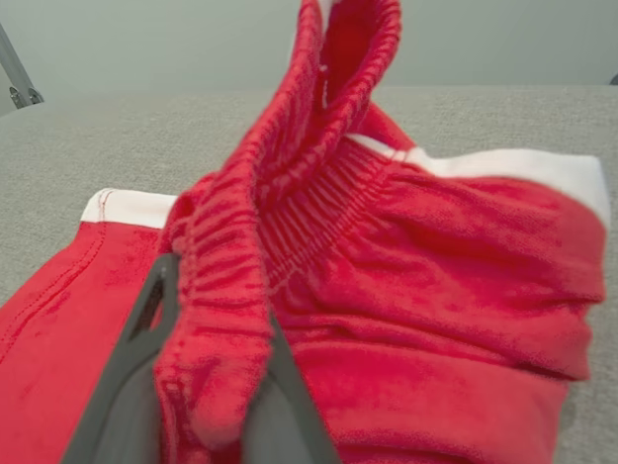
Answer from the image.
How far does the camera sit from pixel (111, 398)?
6.6 centimeters.

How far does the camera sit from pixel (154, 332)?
7.8 centimeters.

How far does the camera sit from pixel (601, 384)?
16.0 centimeters.

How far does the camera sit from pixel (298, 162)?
11.8 centimeters.

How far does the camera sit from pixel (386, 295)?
12.5 centimeters.

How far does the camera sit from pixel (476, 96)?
31.5 centimeters.

